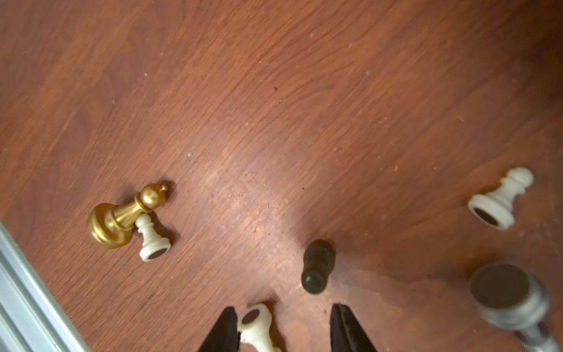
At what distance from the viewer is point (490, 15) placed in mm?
107

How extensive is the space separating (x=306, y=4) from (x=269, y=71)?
34 mm

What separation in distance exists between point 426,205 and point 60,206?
220 mm

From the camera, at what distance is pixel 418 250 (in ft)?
0.407

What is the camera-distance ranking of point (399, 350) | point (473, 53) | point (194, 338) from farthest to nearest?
point (194, 338) → point (399, 350) → point (473, 53)

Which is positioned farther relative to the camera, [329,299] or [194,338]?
[194,338]

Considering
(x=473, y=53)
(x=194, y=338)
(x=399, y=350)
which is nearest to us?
(x=473, y=53)

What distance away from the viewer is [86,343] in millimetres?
187

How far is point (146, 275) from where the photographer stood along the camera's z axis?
6.60 inches

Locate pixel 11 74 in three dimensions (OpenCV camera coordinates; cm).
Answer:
(-17.8, -6.2, 18.0)

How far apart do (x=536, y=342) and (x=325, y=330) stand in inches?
3.45

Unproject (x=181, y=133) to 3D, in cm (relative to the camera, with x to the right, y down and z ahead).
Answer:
(-5.6, -2.2, 15.1)

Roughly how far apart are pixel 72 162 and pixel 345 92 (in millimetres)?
173

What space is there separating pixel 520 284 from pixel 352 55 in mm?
110

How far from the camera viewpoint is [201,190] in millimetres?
152

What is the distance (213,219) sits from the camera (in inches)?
5.96

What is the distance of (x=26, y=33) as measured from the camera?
0.570 ft

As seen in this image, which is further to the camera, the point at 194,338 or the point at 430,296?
the point at 194,338

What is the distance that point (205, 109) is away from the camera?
0.146 metres

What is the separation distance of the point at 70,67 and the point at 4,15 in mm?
62

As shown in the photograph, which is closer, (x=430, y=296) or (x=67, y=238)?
(x=430, y=296)

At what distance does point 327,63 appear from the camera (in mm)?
126

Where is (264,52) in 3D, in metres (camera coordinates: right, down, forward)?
(-0.009, -0.058, 0.134)
